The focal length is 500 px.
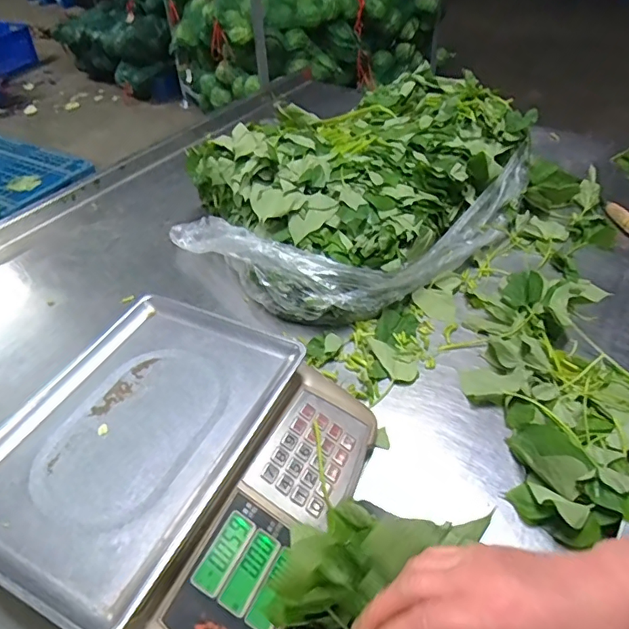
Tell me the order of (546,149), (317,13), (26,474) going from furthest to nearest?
1. (317,13)
2. (546,149)
3. (26,474)

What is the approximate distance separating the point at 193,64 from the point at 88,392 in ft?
8.03

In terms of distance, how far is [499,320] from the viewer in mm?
752

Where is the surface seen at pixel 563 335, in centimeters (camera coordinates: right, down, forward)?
(36.2, 3.1, 73.3)

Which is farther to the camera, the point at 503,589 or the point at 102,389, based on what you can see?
the point at 102,389

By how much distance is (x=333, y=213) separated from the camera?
0.75 metres

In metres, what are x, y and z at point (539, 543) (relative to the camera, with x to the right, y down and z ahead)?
(0.230, 0.234, 0.516)

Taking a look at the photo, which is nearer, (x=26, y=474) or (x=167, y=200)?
(x=26, y=474)

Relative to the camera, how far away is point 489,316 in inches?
29.98

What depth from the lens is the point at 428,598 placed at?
27.6 cm

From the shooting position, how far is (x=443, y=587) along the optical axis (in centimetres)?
27.7

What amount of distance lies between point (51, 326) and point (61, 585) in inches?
18.90

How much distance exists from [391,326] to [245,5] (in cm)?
188.7

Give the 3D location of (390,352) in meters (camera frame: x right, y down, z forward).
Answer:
(0.107, 0.053, 0.709)

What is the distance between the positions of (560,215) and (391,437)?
1.891 ft

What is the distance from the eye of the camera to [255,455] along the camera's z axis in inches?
20.77

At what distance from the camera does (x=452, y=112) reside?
85.3 cm

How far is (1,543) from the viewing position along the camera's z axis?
0.44 metres

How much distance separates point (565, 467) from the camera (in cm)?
53.7

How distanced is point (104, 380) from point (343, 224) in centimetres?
38.4

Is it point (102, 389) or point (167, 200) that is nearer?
point (102, 389)

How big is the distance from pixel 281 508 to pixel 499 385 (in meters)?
0.32

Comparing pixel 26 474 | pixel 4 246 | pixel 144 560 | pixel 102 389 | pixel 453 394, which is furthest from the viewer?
pixel 4 246
